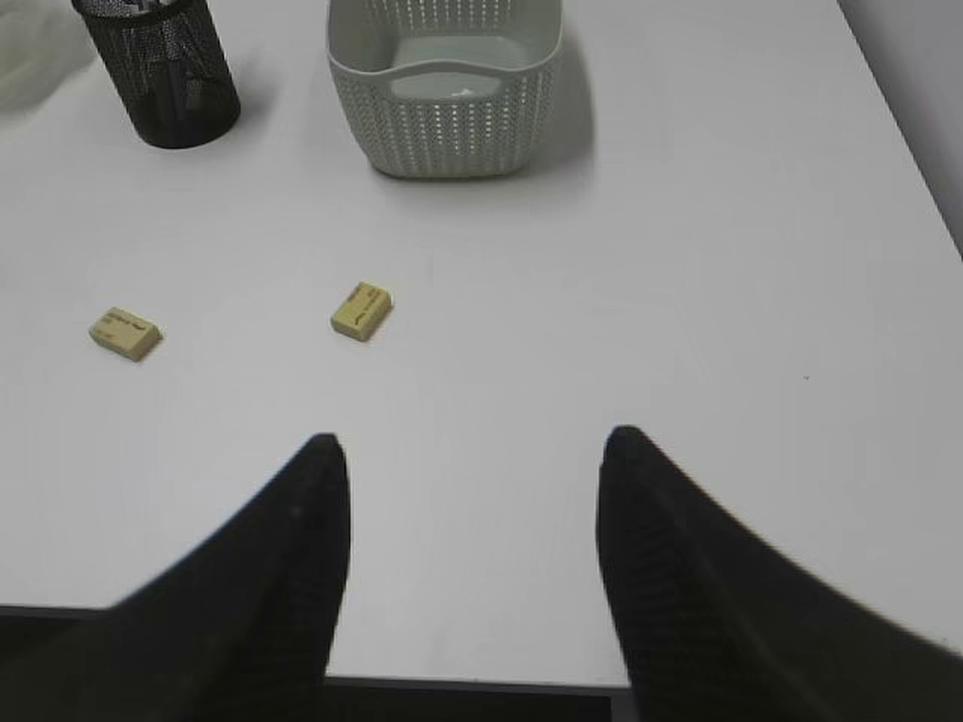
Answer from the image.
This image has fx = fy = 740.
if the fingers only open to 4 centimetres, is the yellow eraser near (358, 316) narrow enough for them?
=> yep
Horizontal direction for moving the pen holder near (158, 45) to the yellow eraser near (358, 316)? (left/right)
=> right
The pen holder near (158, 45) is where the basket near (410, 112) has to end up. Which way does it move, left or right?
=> left
